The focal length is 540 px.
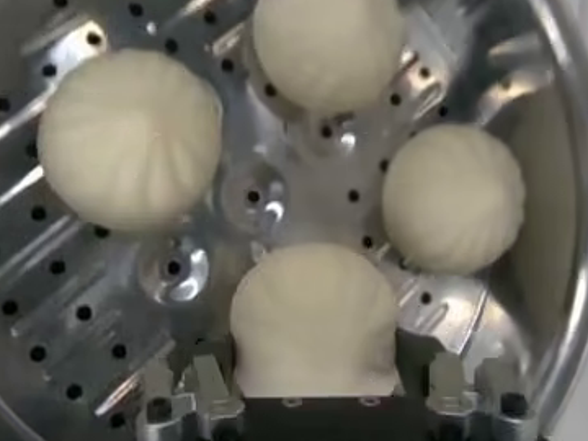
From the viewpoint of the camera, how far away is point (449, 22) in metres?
0.270

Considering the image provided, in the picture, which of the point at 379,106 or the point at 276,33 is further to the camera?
the point at 379,106

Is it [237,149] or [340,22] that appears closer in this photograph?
[340,22]

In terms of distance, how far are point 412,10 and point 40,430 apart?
260 millimetres

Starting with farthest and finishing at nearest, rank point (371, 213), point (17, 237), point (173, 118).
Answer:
point (371, 213) → point (17, 237) → point (173, 118)

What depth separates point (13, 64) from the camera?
0.765 ft

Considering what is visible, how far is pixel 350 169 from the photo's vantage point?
26.9 centimetres

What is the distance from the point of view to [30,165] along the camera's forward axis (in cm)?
23.4

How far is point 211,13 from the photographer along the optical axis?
262 millimetres

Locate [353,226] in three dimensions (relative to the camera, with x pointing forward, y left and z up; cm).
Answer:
(26.6, -2.9, -0.3)

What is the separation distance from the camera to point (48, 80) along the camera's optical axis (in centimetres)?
23.8

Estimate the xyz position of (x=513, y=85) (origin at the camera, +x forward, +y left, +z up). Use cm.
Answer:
(26.0, -10.7, 6.5)

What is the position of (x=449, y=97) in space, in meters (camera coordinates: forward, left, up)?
(0.277, -0.080, 0.063)

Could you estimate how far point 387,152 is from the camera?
0.272 m

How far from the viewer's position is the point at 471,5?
0.848 ft

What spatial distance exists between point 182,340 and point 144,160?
0.340 ft

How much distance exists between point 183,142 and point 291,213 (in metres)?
0.074

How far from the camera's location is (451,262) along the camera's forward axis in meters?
0.243

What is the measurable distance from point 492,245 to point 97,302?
17.8 centimetres

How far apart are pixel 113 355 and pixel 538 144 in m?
0.221

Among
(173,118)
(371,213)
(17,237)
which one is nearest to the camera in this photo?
(173,118)

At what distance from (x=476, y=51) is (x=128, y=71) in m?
0.169
